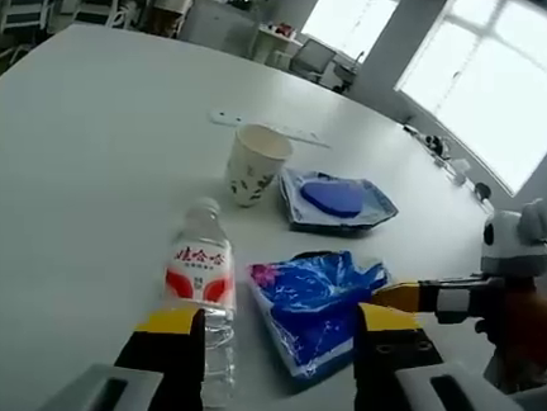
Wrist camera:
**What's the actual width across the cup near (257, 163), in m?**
0.057 m

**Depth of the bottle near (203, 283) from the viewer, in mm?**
160 mm

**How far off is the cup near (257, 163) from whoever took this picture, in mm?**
275 mm

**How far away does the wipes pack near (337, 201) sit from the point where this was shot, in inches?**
15.5 in

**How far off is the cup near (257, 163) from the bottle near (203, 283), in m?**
0.147 m

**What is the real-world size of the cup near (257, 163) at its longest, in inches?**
3.7 in

